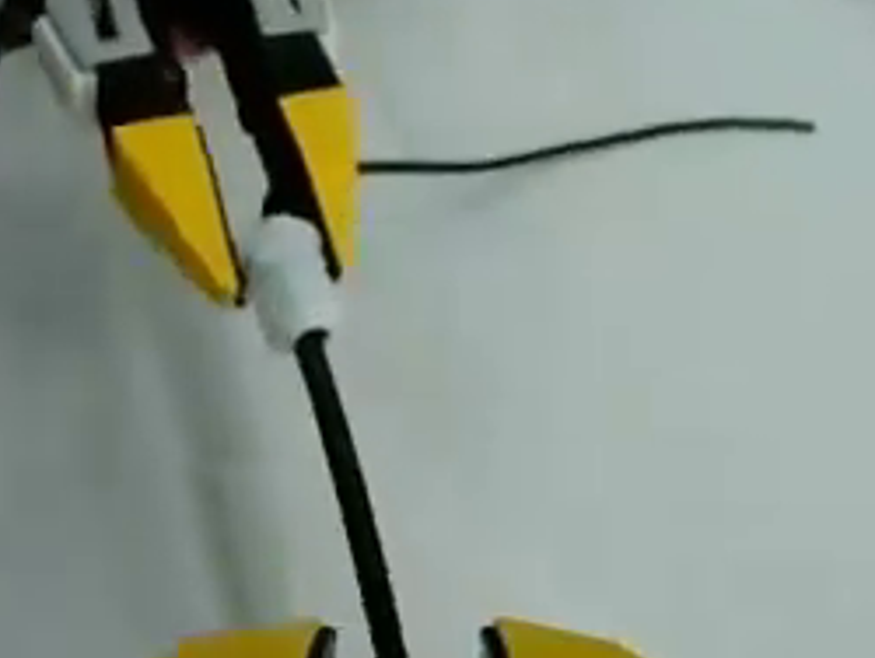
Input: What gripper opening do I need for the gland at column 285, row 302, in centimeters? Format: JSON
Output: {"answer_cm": 2.0}
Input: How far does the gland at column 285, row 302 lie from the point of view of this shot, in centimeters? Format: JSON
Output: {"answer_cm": 16.6}
